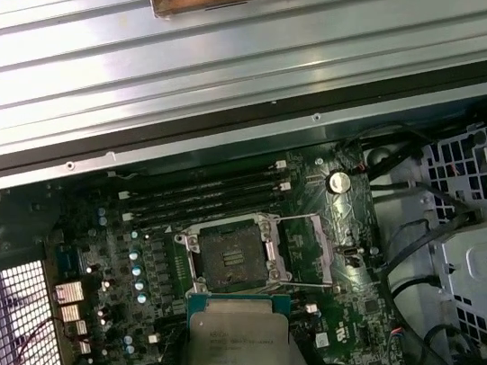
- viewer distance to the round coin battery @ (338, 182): 34cm.
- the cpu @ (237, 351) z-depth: 15cm.
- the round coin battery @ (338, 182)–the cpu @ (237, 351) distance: 23cm.
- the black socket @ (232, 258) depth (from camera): 34cm.
